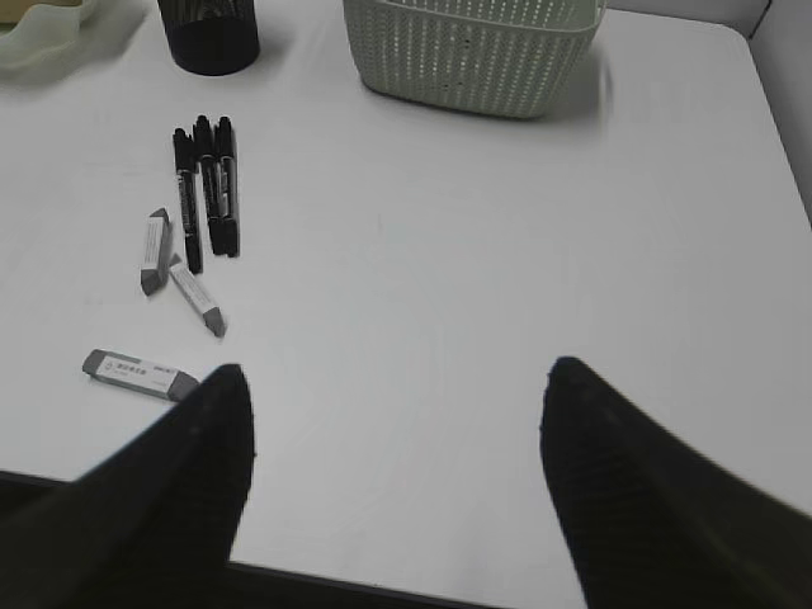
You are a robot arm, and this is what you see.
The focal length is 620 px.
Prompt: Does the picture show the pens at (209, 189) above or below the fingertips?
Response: above

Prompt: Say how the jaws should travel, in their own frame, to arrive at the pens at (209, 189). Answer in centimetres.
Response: 13.0 to the left, then 5.0 down, then 33.2 forward

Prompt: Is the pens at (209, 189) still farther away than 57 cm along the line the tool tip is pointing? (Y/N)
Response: N

